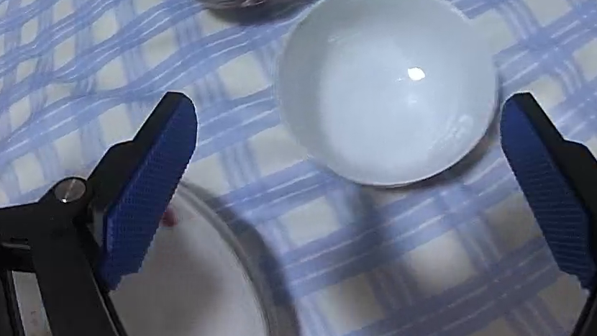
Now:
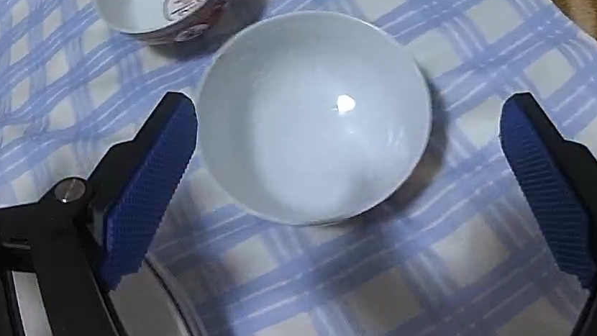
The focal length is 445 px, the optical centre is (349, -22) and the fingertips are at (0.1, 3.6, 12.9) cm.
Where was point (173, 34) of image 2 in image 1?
out of view
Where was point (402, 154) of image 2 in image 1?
[467, 124]
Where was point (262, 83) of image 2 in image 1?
[336, 48]
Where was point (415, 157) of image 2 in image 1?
[481, 127]
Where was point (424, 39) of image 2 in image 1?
[483, 18]
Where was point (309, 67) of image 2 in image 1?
[381, 36]
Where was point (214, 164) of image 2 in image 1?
[292, 122]
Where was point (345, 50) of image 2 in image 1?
[416, 23]
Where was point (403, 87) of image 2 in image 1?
[470, 61]
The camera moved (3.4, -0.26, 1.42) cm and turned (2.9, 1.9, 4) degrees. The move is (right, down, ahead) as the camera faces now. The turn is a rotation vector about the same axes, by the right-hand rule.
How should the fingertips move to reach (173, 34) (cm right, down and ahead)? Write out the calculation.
In image 1: out of view, so can't triangulate
Depth by eye ~ 25.7 cm
Right of the camera ~ -10.8 cm
Down from the camera ~ 3.4 cm
From the fingertips = (right, down, depth) - fingertips = (-10.8, 3.4, 25.7) - (0.1, 3.6, 12.9) = (-10.9, -0.2, 12.8) cm
Would the fingertips close on that exact spot? no
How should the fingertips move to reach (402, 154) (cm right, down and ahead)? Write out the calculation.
In image 1: (467, 124)
Lens distortion: too large to triangulate
Depth by eye ~ 20.2 cm
Right of the camera ~ 2.6 cm
Down from the camera ~ 8.5 cm
From the fingertips = (right, down, depth) - fingertips = (2.6, 8.5, 20.2) - (0.1, 3.6, 12.9) = (2.5, 4.9, 7.3) cm
Would the fingertips close on that exact spot? no
